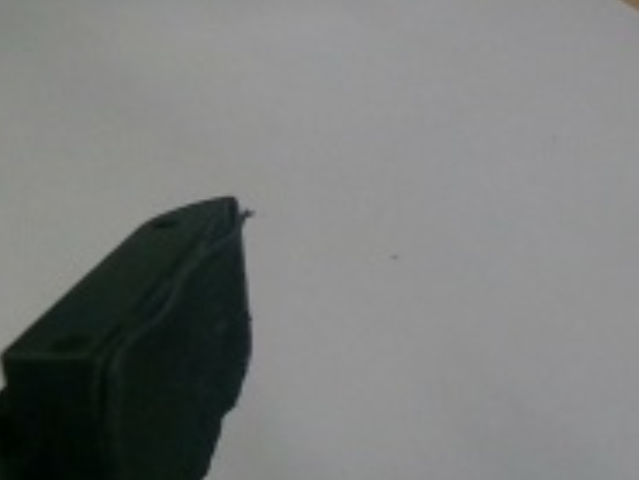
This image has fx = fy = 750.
**Question:** Tell me how far into the scene the point at (495, 381) sits, measured from the camera.
[a] 0.39m
[b] 0.22m
[c] 0.12m
**Answer:** [b]

**Question:** whats closer to the camera the point at (388, 253) or the point at (329, 391)
[a] the point at (388, 253)
[b] the point at (329, 391)
**Answer:** [b]

**Question:** Distance of the point at (205, 360) relative to the point at (495, 381)?
[a] 0.15m
[b] 0.08m
**Answer:** [a]

**Question:** From the camera's point of view, is the point at (205, 360) more than 0.2m away?
[a] Yes
[b] No
**Answer:** [b]

**Question:** Estimate the camera's range to the point at (447, 157).
[a] 0.30m
[b] 0.15m
**Answer:** [a]

**Question:** Need the camera-distance difference: the point at (461, 132) minus the point at (436, 288).
[a] 0.04m
[b] 0.01m
[c] 0.02m
[d] 0.07m
**Answer:** [d]

**Question:** What is the Euclidean distance between the point at (329, 391) and the point at (388, 253)?
[a] 0.06m
[b] 0.11m
[c] 0.20m
**Answer:** [a]

**Question:** Kindly provide the distance between the point at (461, 132) and the point at (447, 157).
[a] 0.03m
[b] 0.06m
[c] 0.09m
[d] 0.02m
**Answer:** [d]

